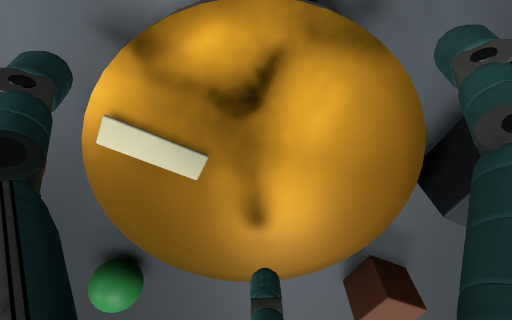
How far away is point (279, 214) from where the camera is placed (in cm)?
23.2

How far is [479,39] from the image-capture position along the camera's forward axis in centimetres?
11.4

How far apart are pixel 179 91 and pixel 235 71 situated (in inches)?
1.38

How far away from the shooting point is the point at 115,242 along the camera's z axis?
0.298 meters

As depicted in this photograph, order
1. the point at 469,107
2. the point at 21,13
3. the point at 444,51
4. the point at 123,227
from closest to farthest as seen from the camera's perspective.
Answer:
the point at 469,107 → the point at 444,51 → the point at 21,13 → the point at 123,227

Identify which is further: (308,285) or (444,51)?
(308,285)

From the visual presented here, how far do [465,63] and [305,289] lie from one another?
30.3 centimetres

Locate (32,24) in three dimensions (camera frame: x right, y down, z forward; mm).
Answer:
(-139, -84, 188)

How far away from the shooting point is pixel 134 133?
0.186 metres

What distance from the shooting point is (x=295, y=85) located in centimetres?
17.6

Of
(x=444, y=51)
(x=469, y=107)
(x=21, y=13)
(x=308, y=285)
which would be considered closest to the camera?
(x=469, y=107)

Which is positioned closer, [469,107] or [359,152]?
[469,107]

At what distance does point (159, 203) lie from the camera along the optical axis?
0.224m

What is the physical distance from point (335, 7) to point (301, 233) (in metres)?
0.165

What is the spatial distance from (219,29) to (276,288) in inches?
6.58

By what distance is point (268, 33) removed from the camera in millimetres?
161

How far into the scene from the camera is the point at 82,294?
13.55 inches

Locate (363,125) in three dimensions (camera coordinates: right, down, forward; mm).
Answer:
(68, -22, 192)

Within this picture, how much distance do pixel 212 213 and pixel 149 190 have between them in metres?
0.049

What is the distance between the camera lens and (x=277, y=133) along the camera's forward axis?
19.3 cm

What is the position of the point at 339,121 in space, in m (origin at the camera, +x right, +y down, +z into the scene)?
(0.052, -0.024, 0.190)

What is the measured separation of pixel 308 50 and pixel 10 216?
148mm

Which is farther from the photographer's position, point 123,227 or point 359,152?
point 123,227
